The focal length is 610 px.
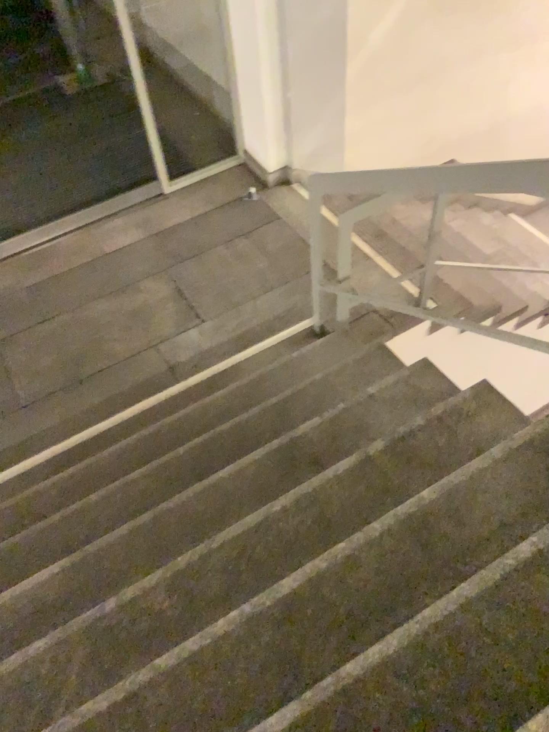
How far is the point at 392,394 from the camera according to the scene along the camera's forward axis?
7.99 ft

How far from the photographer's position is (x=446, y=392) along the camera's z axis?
2.31 m

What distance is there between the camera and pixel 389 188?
2.03 meters

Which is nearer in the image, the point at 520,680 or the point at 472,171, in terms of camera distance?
the point at 520,680

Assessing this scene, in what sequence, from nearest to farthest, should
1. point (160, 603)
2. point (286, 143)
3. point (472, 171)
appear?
1. point (472, 171)
2. point (160, 603)
3. point (286, 143)

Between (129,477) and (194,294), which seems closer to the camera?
(129,477)

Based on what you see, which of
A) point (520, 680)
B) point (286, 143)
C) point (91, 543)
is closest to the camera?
point (520, 680)

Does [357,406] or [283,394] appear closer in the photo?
[357,406]

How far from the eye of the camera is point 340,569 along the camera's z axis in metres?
1.62

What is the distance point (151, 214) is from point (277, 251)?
1.00 metres

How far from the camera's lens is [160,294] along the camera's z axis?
3781mm

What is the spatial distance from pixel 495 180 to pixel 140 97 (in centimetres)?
296

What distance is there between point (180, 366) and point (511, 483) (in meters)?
2.00

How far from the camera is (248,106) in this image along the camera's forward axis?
4078 millimetres

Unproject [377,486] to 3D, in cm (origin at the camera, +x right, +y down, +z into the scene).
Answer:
(33, 41, 194)

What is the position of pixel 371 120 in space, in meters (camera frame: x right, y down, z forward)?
(0.71, -1.73, 4.41)

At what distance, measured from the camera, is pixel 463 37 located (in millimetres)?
4344

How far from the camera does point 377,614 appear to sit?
1533 millimetres

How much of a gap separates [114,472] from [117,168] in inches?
118

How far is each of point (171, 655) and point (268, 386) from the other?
1.48 meters

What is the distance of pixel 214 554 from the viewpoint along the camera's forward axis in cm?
189

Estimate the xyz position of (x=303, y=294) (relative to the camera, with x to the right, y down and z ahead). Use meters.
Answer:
(0.18, -0.39, 3.68)

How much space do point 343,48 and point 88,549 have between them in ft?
10.9
